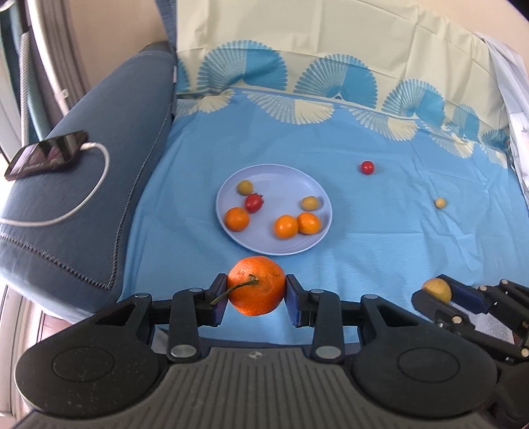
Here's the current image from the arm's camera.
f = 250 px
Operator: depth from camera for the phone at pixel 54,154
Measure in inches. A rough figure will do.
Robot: I'd say 10 in.
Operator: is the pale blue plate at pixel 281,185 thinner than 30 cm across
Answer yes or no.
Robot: yes
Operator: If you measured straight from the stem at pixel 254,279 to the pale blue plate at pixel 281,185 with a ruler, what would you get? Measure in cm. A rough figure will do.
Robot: It's about 35 cm.
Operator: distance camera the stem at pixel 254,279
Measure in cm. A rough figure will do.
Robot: Approximately 13 cm.
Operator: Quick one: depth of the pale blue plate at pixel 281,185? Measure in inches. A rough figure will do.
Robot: Around 18 in.
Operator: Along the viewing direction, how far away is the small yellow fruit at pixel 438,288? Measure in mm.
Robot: Estimated at 149 mm.
